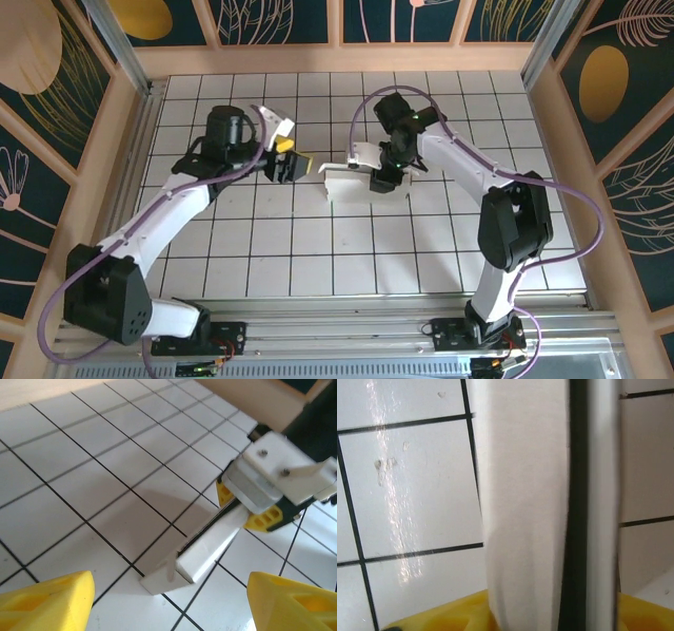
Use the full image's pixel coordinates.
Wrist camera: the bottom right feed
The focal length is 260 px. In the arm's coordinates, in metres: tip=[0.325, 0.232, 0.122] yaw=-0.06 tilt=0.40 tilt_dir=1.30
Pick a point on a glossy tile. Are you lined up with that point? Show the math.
Glossy tile: pixel (393, 478)
Where the gripper would land: (543, 600)
Offset right in the image ≈ -0.104 m
Offset up in the image ≈ 0.052 m
Image right, in the arm's axes = (cos(yaw), sin(yaw)) = (cos(-0.06), sin(-0.06)) = (0.998, -0.060)
Image up, in the arm's axes = (-sin(yaw), cos(yaw)) = (0.060, 0.998)
Move = offset right × image right + offset up × image up = -0.104 × (0.998, -0.060) + 0.052 × (0.060, 0.998) = (-0.101, 0.058) m
Target = tip + move = (0.325, 0.232) + (-0.101, 0.058) = (0.224, 0.290) m
Length of the move = √((-0.101)² + 0.058²) = 0.116 m
Lined up (within 0.02 m)? 0.116 ≥ 0.02, so no
